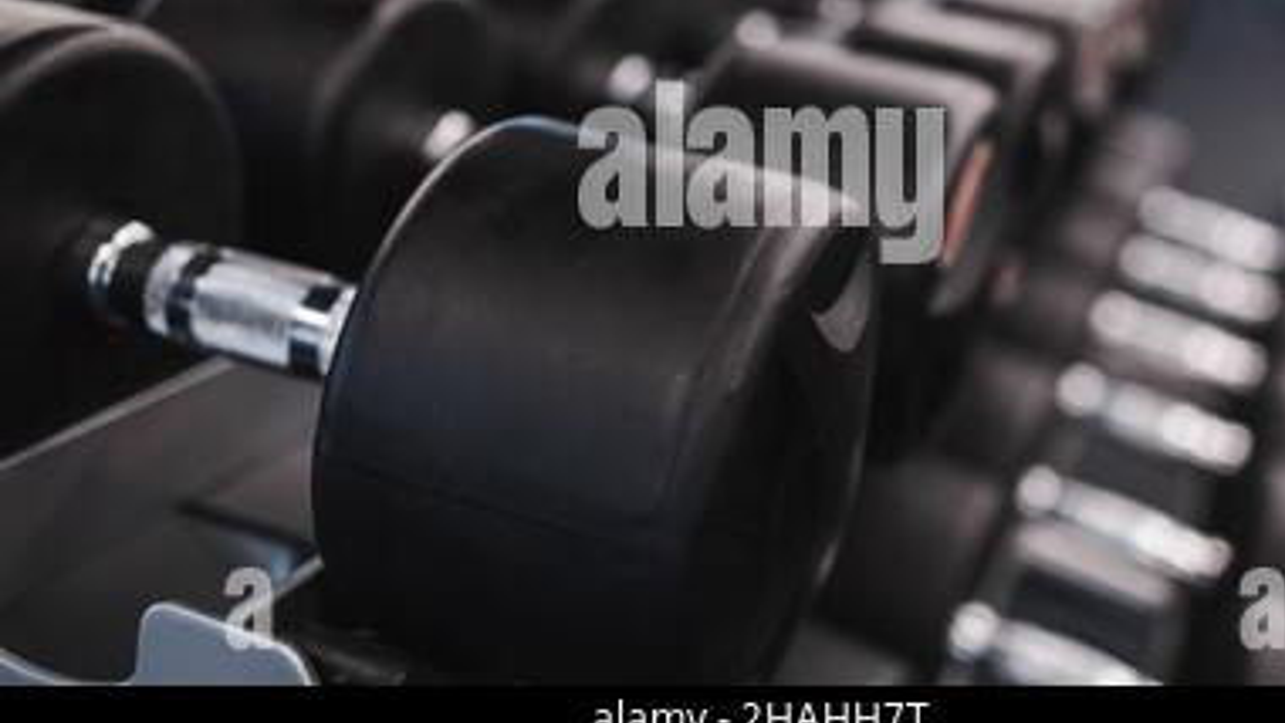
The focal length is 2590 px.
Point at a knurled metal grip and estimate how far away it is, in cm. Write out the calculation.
Position in the image: (221, 298)
Endpoints: (89, 261), (339, 336)
Size in the image = sqrt((339 - 89)^2 + (336 - 261)^2) = 261 px
True size ≈ 8.6 cm
Depth = focal length * true size / size in the image = 2590 * 8.6 / 261 = 85.3 cm
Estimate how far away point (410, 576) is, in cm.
78.2
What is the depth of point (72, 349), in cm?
89.4
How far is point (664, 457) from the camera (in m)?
0.75
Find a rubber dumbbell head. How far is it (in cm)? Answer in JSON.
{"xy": [333, 79], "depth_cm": 99.4}
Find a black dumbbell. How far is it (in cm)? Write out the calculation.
Position in the image: (475, 59)
Endpoints: (150, 5), (1002, 228)
Size in the image = sqrt((1002 - 150)^2 + (228 - 5)^2) = 881 px
True size ≈ 34.5 cm
Depth = focal length * true size / size in the image = 2590 * 34.5 / 881 = 101.4 cm
